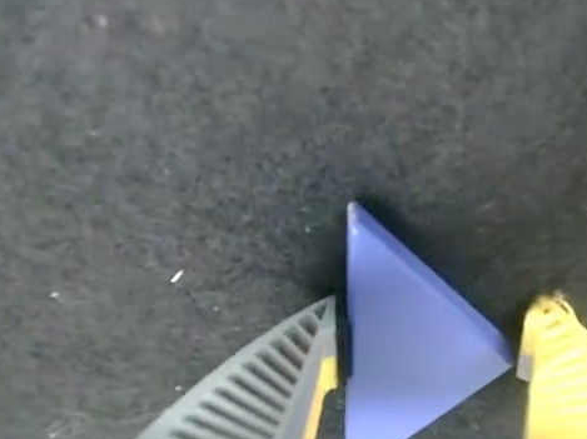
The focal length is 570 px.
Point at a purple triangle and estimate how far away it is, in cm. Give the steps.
Position in the image: (406, 353)
Opposite edges: (346, 339), (505, 340)
Apparent span = √((505 - 346)² + (340 - 339)²) = 159 px
Physical span ≈ 3.1 cm
Distance from the camera = focal length × physical span / apparent span = 570 × 3.1 / 159 = 11.1 cm
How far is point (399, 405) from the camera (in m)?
0.12
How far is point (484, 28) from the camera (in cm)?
8.2
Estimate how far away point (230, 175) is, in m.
0.09
